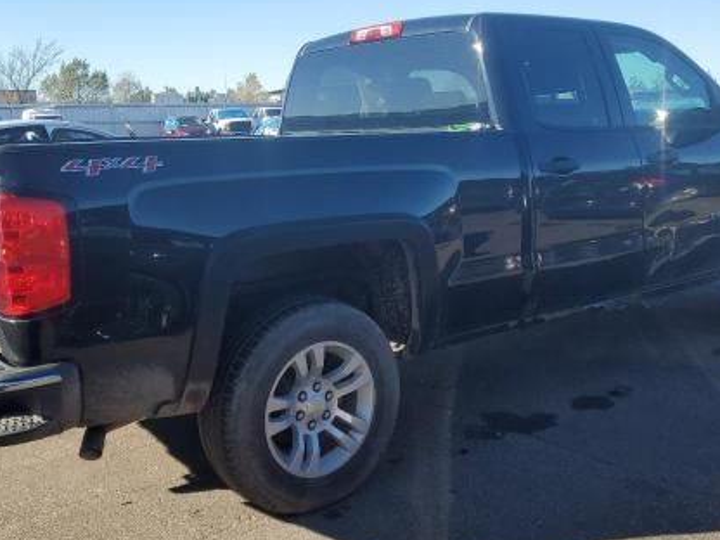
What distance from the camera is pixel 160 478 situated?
3810 millimetres

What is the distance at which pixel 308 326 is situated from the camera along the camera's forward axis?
3.33 m

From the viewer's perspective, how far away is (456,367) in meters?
5.36

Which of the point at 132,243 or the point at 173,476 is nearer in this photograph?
the point at 132,243

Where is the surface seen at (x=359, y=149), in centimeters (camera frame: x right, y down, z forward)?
(0, -49, 345)

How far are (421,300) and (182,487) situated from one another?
1.34 meters

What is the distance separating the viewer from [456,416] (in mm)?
4499

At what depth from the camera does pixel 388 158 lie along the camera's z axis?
3.53 metres

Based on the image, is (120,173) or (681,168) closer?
(120,173)

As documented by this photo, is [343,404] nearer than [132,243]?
No

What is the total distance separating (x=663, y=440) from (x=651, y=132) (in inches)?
68.0

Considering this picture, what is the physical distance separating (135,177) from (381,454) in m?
1.61

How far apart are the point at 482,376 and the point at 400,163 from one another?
2.03 meters

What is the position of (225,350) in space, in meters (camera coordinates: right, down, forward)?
(-0.53, 0.31, 3.30)

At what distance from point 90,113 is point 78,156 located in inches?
2185

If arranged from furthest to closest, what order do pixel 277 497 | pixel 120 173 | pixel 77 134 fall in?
pixel 77 134 → pixel 277 497 → pixel 120 173

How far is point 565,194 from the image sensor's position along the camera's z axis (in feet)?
13.8

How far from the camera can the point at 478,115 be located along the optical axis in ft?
13.7

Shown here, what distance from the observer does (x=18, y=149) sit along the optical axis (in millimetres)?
2686

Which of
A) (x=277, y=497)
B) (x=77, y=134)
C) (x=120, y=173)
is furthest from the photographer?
(x=77, y=134)

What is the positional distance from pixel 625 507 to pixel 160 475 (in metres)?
2.02

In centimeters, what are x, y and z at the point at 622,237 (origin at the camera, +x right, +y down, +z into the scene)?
(141, -17, 453)

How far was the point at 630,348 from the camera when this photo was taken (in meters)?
5.69
